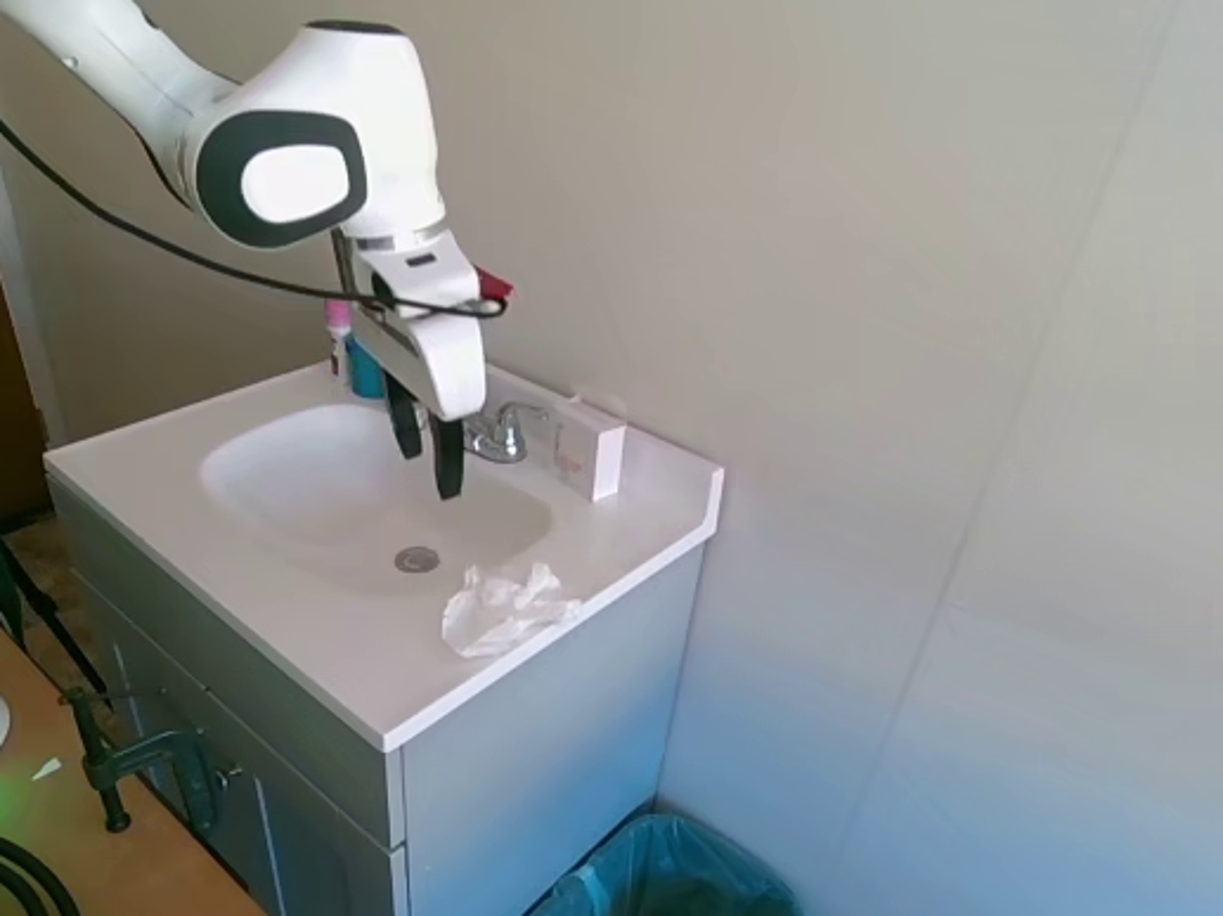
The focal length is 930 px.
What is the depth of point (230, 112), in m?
0.58
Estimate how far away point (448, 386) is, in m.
0.67
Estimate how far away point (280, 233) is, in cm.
61.0
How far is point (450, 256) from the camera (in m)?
0.67
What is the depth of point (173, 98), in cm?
65.0
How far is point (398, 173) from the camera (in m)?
0.64
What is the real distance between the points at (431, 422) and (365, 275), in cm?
12.2
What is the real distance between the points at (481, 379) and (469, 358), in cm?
1.9
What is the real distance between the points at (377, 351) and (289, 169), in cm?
20.2
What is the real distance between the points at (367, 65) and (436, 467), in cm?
29.4
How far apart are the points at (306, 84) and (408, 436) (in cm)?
31.3
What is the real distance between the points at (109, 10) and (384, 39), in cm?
18.0
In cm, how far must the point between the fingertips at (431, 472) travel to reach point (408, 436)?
4.5
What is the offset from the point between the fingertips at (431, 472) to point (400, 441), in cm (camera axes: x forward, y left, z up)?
1.8, 2.9, 2.9
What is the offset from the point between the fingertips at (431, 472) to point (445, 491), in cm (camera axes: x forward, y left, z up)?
-4.1, -1.5, -2.0
